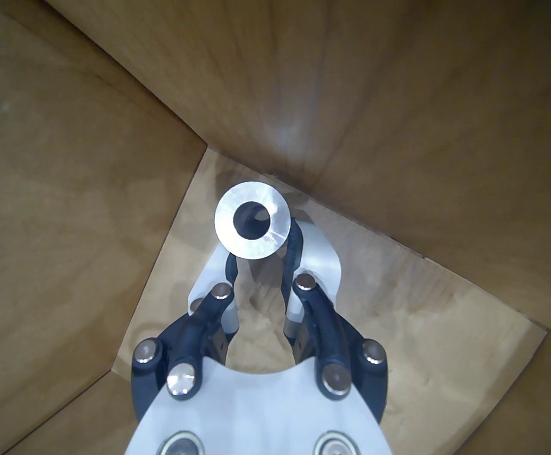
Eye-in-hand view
Input: I want to know how far the spot at pixel column 217, row 297 is from the camera.
Output: 0.084 m
Input: Is the spot at pixel column 182, row 343 less than 0.046 m out from the lens?
Output: No
Input: Estimate depth: the spot at pixel column 107, row 205.
Output: 0.104 m
Input: Which is nearer in depth, the spot at pixel column 140, row 370 or the spot at pixel column 125, row 176?
Output: The spot at pixel column 140, row 370
Input: Give me the range from the camera to the spot at pixel column 353, row 320.
Output: 0.150 m
Input: The spot at pixel column 107, row 205 is how far from the spot at pixel column 140, row 370?
Output: 0.082 m
